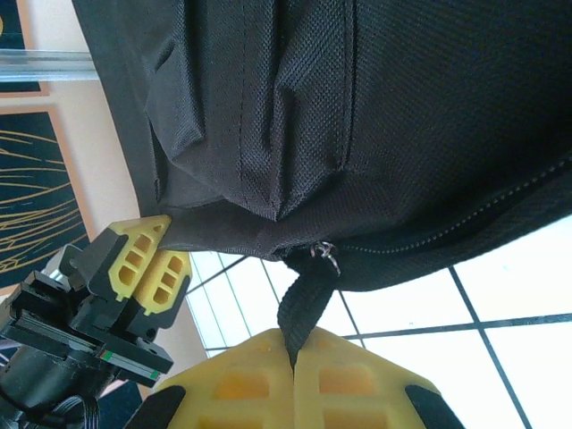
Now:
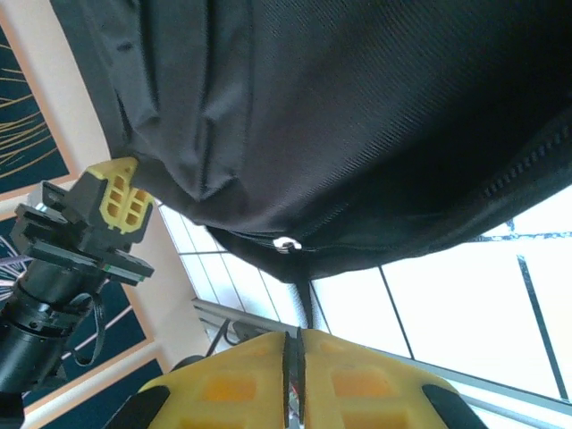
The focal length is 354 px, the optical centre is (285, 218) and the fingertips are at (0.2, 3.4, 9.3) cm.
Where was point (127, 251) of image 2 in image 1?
[150, 340]
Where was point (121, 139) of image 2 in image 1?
[153, 194]
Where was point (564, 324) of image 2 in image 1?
out of view
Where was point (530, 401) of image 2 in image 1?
out of view
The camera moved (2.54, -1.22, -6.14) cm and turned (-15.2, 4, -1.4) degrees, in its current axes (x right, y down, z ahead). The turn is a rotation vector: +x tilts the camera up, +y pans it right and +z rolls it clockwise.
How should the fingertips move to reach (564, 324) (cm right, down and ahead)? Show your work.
In image 1: out of view, so can't triangulate
Estimated depth ≈ 17.8 cm
Right of the camera ≈ 14.2 cm
Down from the camera ≈ 5.4 cm
From the fingertips = (right, down, depth) − fingertips = (14.2, 5.4, 17.8) − (0.2, 3.4, 9.3) = (14.0, 2.0, 8.5) cm
Would the fingertips close on that exact spot? no
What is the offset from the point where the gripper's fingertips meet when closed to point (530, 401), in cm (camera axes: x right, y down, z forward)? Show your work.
In image 1: out of view, so can't triangulate
Estimated depth ≈ 20.7 cm
Right of the camera ≈ 14.5 cm
Down from the camera ≈ 10.9 cm
From the fingertips = (right, down, depth) − fingertips = (14.5, 10.9, 20.7) − (0.2, 3.4, 9.3) = (14.3, 7.5, 11.4) cm
Would the fingertips close on that exact spot? no
